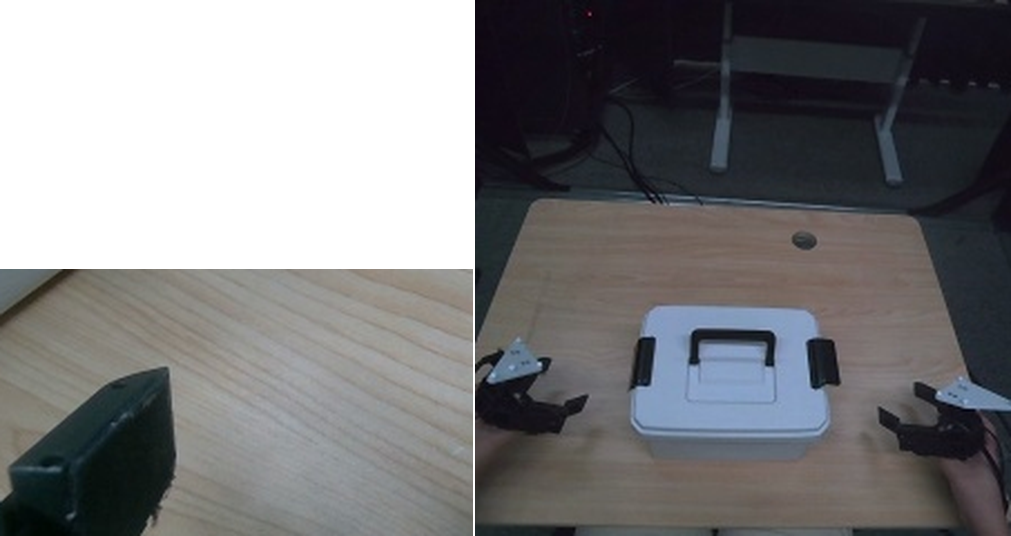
<question>I'd like to know which is nearer the camera: the spot at pixel column 411, row 383 or the spot at pixel column 56, row 405.</question>
<answer>the spot at pixel column 411, row 383</answer>
<question>Along the viewing direction, how far away is the spot at pixel column 396, row 383?</question>
<answer>139 mm</answer>
<question>the depth at the spot at pixel column 139, row 305?</question>
<answer>184 mm</answer>
<question>From the camera, how far is the spot at pixel column 27, row 363?</question>
<answer>177 mm</answer>
<question>At what distance from the camera does the spot at pixel column 170, row 455 appear?</question>
<answer>99 mm</answer>
